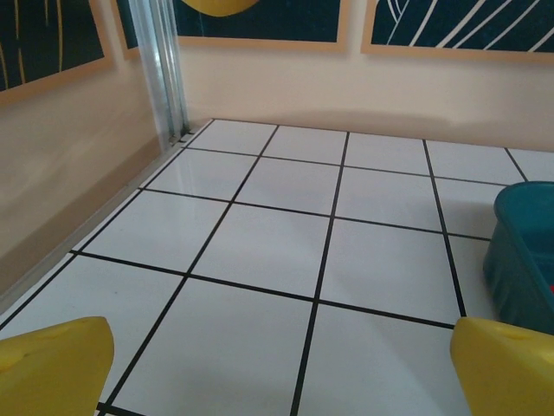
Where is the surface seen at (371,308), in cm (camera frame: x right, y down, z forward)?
(6.7, 6.8, 23.7)

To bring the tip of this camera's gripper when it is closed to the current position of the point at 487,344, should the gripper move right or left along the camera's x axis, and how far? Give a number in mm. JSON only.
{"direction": "right", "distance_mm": 49}

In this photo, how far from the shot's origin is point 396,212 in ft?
1.067

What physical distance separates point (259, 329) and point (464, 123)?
0.385 m

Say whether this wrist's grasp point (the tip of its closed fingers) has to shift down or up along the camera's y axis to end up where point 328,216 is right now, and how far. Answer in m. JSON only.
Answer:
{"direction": "up", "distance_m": 0.028}

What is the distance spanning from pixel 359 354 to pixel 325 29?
375 millimetres

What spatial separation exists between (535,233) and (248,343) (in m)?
0.227

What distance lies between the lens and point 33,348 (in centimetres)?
7.2

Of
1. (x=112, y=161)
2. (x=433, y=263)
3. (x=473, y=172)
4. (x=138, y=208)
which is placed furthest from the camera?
(x=112, y=161)

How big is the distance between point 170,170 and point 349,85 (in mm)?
254

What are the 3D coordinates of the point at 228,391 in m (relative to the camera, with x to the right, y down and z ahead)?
(-0.026, 0.101, 0.190)

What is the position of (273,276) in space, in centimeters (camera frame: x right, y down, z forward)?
(-0.2, 5.1, 26.0)

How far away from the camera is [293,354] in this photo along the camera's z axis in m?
0.208

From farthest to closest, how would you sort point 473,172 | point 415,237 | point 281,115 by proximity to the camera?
point 281,115
point 473,172
point 415,237

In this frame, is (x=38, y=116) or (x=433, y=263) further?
(x=38, y=116)

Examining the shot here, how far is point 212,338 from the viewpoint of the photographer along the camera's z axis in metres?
0.217

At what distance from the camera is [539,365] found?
0.067 m

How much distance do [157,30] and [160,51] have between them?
0.082 ft

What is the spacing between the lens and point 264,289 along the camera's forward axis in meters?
0.250

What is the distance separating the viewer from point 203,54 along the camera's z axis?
1.548 feet

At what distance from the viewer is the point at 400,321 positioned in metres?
0.227

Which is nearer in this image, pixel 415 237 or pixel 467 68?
pixel 415 237

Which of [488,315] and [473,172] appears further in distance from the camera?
[473,172]

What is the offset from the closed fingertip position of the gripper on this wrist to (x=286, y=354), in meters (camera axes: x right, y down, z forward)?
(0.005, 0.054, 0.115)

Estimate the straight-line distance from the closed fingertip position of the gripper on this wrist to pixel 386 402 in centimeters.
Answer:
13.0

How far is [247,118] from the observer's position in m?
0.509

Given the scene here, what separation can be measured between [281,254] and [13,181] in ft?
0.792
